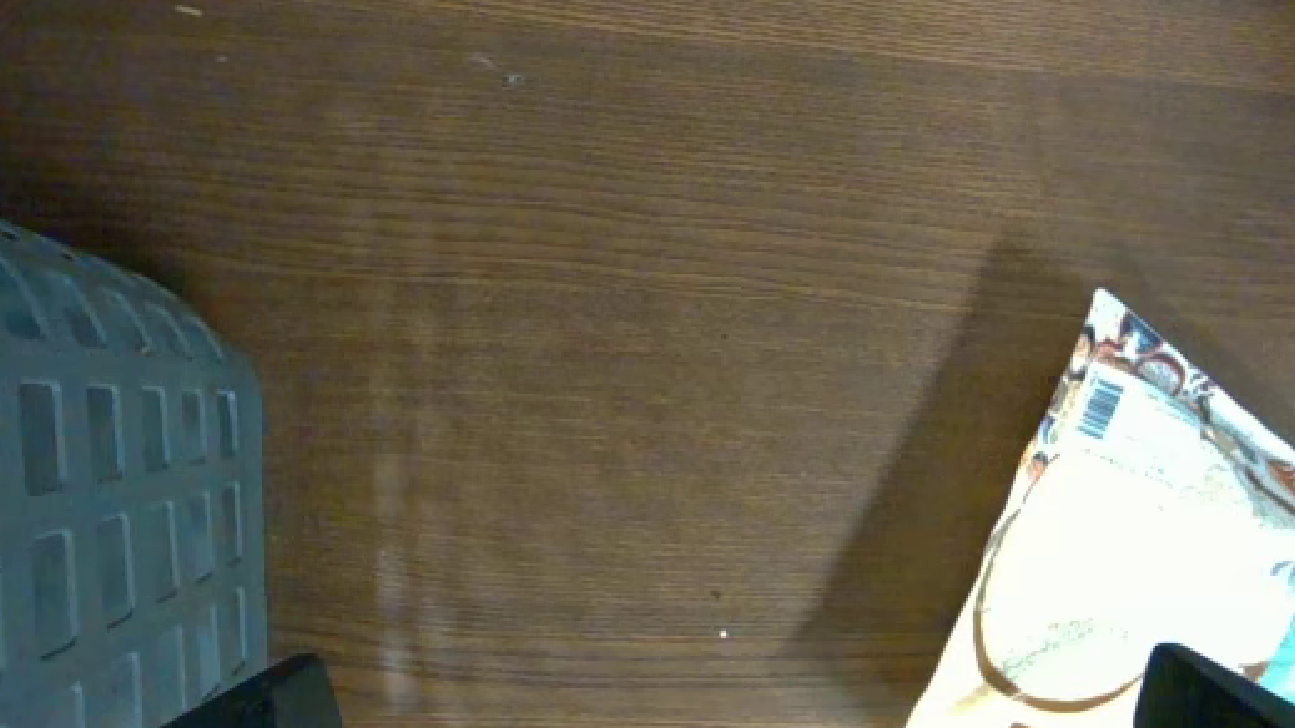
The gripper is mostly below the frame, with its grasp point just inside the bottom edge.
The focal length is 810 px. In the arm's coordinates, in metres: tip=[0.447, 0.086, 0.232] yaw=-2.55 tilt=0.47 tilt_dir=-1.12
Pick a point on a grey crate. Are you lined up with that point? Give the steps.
Grey crate: at (101, 395)
Where the gripper would land: (701, 492)
Offset right in the picture ≈ -0.162 m
Offset up in the picture ≈ 0.037 m
Picture right, in the arm's axes = (cos(yaw), sin(yaw)) = (cos(-2.55), sin(-2.55)) = (-0.830, -0.558)
Picture up, in the arm's axes = (-sin(yaw), cos(yaw)) = (0.558, -0.830)
Move = offset right × picture right + offset up × picture up = -0.162 × (-0.830, -0.558) + 0.037 × (0.558, -0.830) = (0.155, 0.060) m
Target = tip + move = (0.447, 0.086) + (0.155, 0.060) = (0.602, 0.146) m
Distance to move = √(0.155² + 0.060²) = 0.166 m
Lined up (within 0.02 m)? 0.166 ≥ 0.02, so no
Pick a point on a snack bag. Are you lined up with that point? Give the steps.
Snack bag: at (1171, 509)
Where the gripper would land: (701, 492)
Offset right in the picture ≈ 0.183 m
Offset up in the picture ≈ -0.004 m
Picture right, in the arm's axes = (cos(yaw), sin(yaw)) = (cos(-2.55), sin(-2.55)) = (-0.830, -0.558)
Picture up, in the arm's axes = (-sin(yaw), cos(yaw)) = (0.558, -0.830)
Move = offset right × picture right + offset up × picture up = 0.183 × (-0.830, -0.558) + (-0.004) × (0.558, -0.830) = (-0.154, -0.099) m
Target = tip + move = (0.447, 0.086) + (-0.154, -0.099) = (0.293, -0.013) m
Distance to move = √((-0.154)² + (-0.099)²) = 0.183 m
Lined up (within 0.02 m)? 0.183 ≥ 0.02, so no
